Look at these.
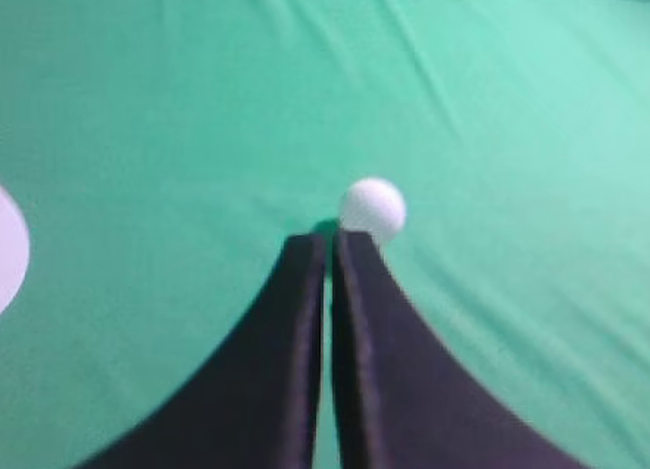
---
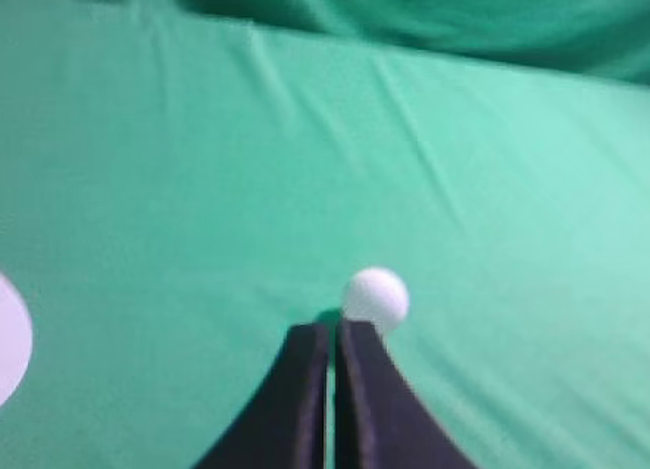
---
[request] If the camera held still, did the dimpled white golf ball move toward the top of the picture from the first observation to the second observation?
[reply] no
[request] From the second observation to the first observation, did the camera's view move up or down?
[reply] down
